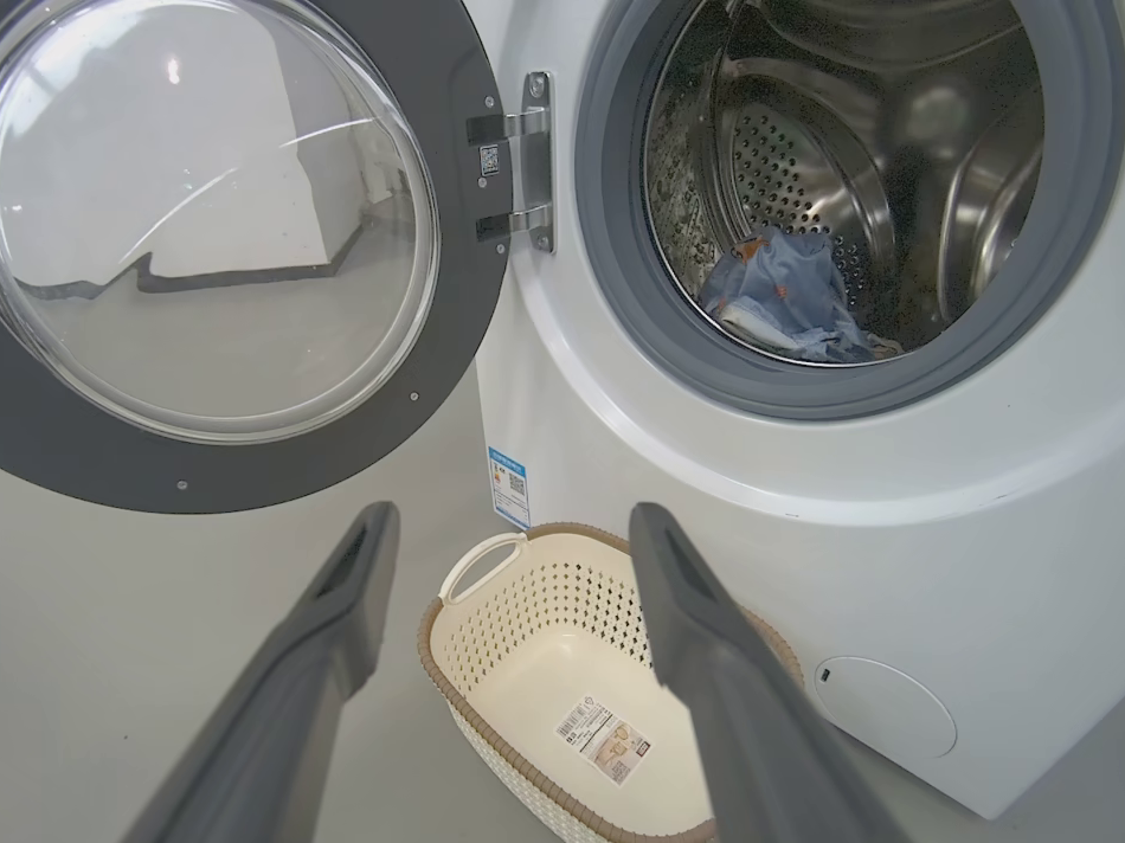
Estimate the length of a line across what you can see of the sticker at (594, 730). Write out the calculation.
True size ≈ 7.0 cm
Opposite edges: (571, 711), (636, 764)
Size in the image = √((636 - 571)² + (764 - 711)²) = 84 px
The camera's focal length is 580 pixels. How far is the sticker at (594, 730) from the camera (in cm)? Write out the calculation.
Depth = focal length · true size / size in the image = 580 · 7.0 / 84 = 48.3 cm
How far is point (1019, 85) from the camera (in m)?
0.464
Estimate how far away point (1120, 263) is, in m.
0.250
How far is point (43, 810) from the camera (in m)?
0.502
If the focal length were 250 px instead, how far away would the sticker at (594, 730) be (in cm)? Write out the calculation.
Depth = focal length · true size / size in the image = 250 · 7.0 / 84 = 20.8 cm
